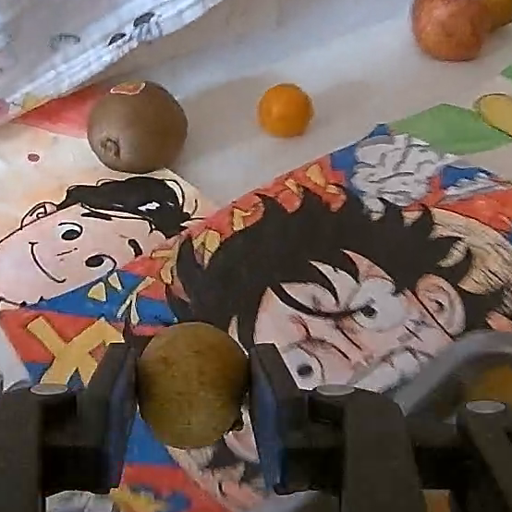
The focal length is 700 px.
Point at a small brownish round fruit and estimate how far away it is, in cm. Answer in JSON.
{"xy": [191, 383], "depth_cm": 13.0}
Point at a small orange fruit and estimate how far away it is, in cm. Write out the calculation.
Position in the image: (284, 110)
Opposite edges: (256, 110), (313, 110)
Apparent size = 313 − 256 = 57 px
Physical size ≈ 3.5 cm
Depth = focal length × physical size / apparent size = 700 × 3.5 / 57 = 43.0 cm
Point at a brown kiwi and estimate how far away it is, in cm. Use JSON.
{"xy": [136, 126], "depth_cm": 38.7}
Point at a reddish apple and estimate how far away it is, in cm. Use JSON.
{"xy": [450, 18], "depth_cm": 46.8}
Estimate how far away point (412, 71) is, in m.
0.487
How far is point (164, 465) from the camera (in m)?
0.256
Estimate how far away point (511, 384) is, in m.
0.246
